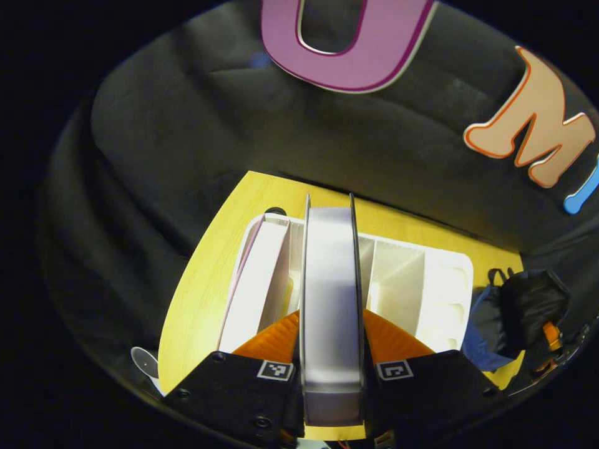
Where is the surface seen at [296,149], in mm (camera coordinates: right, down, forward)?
(-11, -167, 368)

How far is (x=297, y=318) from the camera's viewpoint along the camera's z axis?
4.94 inches

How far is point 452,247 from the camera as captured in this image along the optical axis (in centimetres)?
43.5

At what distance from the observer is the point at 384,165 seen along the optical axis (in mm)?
333

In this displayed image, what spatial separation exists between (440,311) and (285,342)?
0.773ft

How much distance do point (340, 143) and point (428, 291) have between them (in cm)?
30.8

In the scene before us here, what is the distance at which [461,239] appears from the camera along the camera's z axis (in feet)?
1.48

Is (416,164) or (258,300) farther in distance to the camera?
(416,164)

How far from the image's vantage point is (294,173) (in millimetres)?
436

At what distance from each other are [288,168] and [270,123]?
0.13 meters

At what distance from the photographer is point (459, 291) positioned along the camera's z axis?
0.677 ft

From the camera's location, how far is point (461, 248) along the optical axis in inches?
17.04

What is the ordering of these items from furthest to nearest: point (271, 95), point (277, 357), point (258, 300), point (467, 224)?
1. point (467, 224)
2. point (271, 95)
3. point (258, 300)
4. point (277, 357)

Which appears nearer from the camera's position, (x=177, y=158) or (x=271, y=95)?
(x=271, y=95)

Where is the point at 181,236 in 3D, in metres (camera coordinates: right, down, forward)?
(-0.421, 0.045, 0.622)

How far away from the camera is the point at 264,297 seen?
5.55 inches

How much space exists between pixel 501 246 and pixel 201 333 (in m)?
0.92
